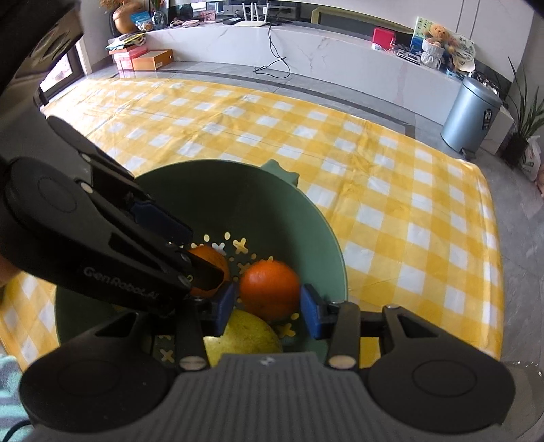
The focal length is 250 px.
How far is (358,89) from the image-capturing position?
1.339m

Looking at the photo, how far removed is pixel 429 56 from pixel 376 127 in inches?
51.83

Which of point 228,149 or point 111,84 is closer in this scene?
point 228,149

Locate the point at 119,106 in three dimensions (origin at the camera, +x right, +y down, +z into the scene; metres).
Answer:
(-0.315, -0.259, 0.430)

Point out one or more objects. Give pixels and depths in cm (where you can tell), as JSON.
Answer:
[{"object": "orange", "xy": [211, 258]}, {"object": "green colander bowl", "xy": [237, 203], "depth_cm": 21.4}, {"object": "metal bin", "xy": [470, 112], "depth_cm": 87.3}, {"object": "yellow-and-white checked cloth", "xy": [408, 203], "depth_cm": 28.2}, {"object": "yellow fruit", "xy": [245, 334], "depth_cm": 12.5}]

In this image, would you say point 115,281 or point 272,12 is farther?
point 272,12

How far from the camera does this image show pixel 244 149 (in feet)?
1.086

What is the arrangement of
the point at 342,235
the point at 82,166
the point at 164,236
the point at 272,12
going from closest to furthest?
the point at 82,166
the point at 164,236
the point at 342,235
the point at 272,12

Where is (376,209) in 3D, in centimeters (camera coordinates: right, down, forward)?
(12.4, -2.2, 27.5)

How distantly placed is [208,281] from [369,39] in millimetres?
1803

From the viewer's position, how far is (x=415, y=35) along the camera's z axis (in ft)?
3.366

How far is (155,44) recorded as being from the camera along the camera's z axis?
1.612 metres

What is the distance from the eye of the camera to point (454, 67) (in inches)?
38.99

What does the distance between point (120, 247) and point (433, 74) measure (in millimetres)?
1619

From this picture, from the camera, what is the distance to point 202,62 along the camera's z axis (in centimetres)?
162.3

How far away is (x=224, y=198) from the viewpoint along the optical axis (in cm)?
21.3

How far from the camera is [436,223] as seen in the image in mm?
266

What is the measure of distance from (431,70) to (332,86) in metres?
0.640
